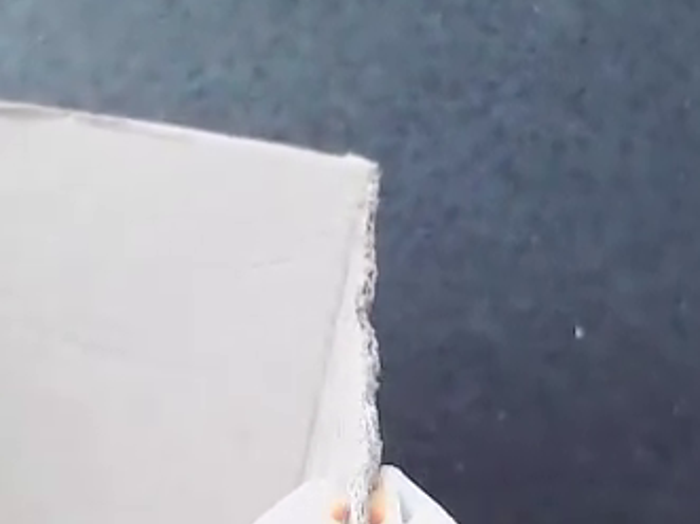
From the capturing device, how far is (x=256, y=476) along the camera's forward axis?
0.604 feet

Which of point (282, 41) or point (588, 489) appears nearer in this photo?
point (588, 489)

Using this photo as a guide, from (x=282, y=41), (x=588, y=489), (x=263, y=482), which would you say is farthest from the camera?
(x=282, y=41)

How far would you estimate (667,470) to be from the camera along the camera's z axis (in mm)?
266

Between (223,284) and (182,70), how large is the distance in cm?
16.6

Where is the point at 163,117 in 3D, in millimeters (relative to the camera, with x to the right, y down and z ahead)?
(-54, -43, 336)

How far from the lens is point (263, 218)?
0.613 ft

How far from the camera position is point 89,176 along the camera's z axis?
197 mm

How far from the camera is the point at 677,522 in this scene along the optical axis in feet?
0.86

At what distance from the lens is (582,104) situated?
0.990ft

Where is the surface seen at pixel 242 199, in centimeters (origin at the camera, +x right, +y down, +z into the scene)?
(-1.7, -1.0, 18.8)

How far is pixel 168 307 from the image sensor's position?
0.19m

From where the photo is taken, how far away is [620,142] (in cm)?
29.6

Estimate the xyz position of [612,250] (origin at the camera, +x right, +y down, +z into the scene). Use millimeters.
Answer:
(66, -3, 287)

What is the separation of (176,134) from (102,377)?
0.04 m

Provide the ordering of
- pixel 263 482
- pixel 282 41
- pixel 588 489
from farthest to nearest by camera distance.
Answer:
1. pixel 282 41
2. pixel 588 489
3. pixel 263 482

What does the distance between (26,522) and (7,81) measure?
0.20 metres

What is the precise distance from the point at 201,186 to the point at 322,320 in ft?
0.10

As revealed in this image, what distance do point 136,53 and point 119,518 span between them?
19.1 cm

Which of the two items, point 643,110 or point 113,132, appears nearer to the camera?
point 113,132

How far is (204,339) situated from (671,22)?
178 millimetres

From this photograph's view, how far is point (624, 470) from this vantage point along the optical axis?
10.57 inches
